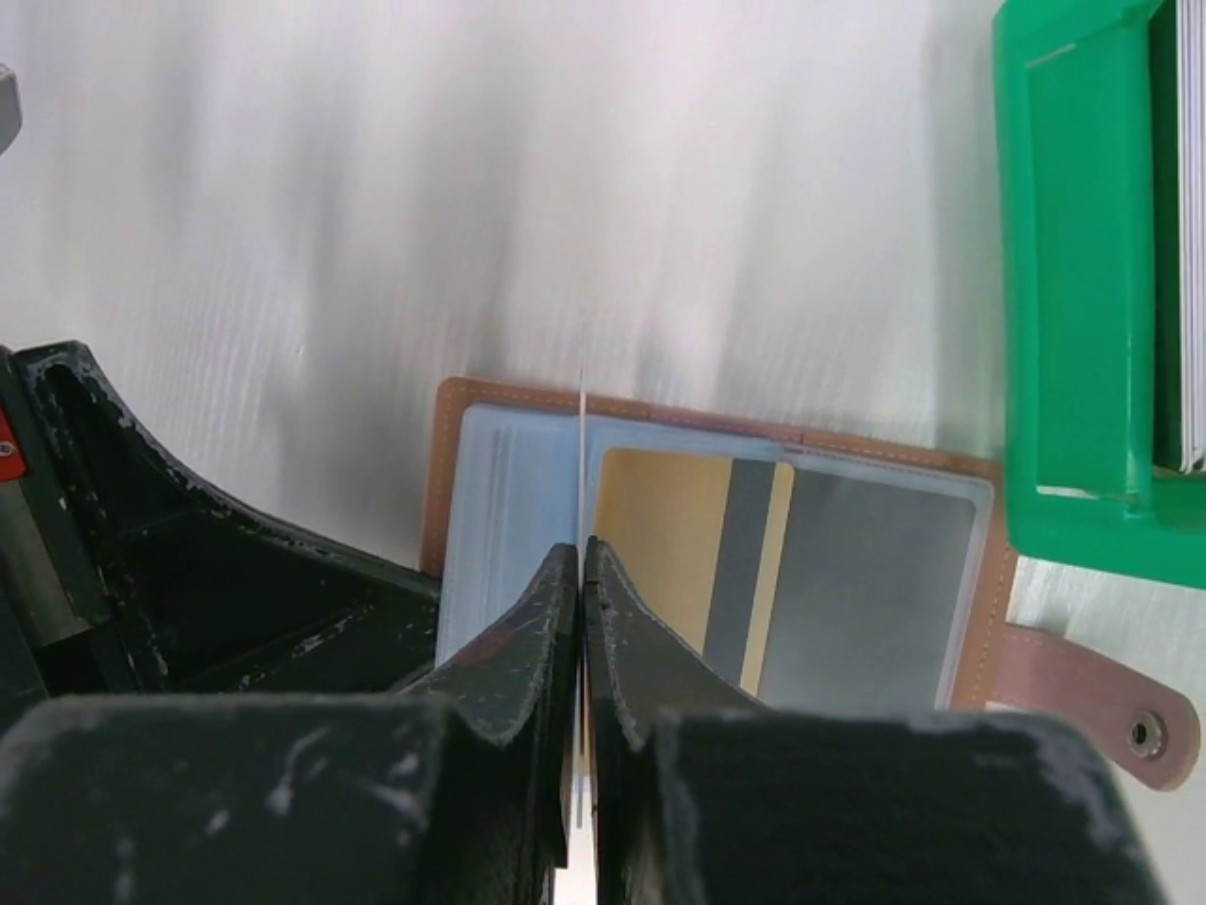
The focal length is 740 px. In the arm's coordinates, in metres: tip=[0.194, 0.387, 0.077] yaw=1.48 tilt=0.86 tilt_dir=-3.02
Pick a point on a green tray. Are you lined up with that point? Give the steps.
Green tray: at (1090, 500)
Spot straight below the gripper: (629, 527)
Offset right in the image ≈ 0.101 m
Offset up in the image ≈ 0.012 m
Image right, in the arm's axes = (cos(yaw), sin(yaw)) = (cos(1.48), sin(1.48)) = (0.091, 0.996)
Image up, in the arm's axes = (-sin(yaw), cos(yaw)) = (-0.996, 0.091)
Move = offset right × image right + offset up × image up = 0.101 × (0.091, 0.996) + 0.012 × (-0.996, 0.091) = (-0.003, 0.102) m
Target = tip + move = (0.194, 0.387) + (-0.003, 0.102) = (0.191, 0.489) m
Length of the move = √((-0.003)² + 0.102²) = 0.102 m
Lined up (within 0.02 m)? 0.102 ≥ 0.02, so no
